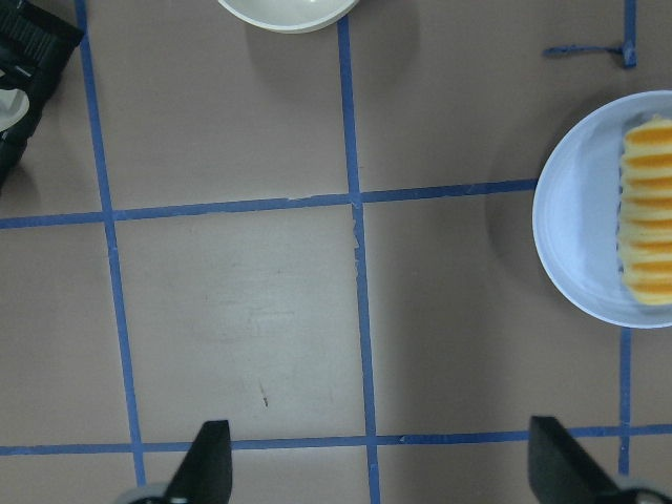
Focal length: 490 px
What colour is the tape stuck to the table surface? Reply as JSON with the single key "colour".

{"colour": "blue"}

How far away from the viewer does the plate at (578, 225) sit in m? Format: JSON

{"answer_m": 0.439}

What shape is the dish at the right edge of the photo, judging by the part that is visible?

Round

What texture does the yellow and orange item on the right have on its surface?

It has a ridged, wavy texture with a row of parallel bands running across it.

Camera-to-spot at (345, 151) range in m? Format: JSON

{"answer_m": 0.447}

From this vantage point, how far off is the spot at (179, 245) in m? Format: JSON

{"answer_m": 0.470}

